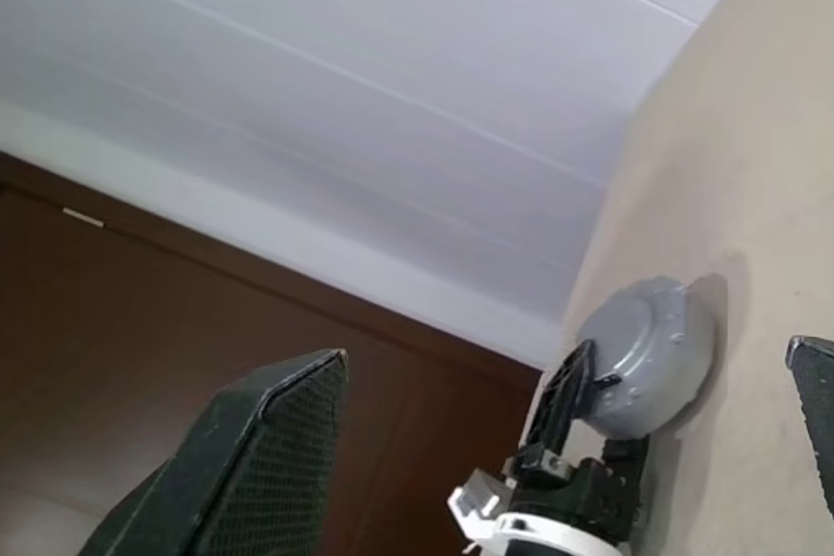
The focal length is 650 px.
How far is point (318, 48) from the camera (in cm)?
88.5
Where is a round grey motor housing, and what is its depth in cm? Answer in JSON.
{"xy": [651, 332], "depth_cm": 33.0}
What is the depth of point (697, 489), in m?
0.288
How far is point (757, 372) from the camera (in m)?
0.282
